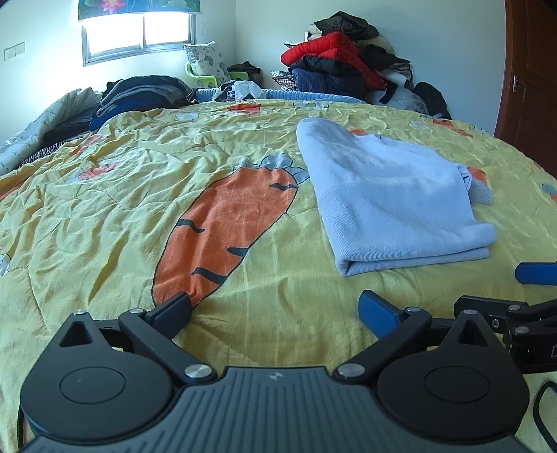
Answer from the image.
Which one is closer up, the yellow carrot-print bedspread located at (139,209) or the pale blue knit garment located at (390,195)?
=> the pale blue knit garment
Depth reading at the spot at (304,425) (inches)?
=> around 1.7 inches
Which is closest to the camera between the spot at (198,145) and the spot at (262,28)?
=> the spot at (198,145)
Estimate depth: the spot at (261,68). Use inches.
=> around 91.3 inches
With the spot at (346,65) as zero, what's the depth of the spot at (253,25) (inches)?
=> around 31.0 inches
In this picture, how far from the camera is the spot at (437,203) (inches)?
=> around 7.4 inches
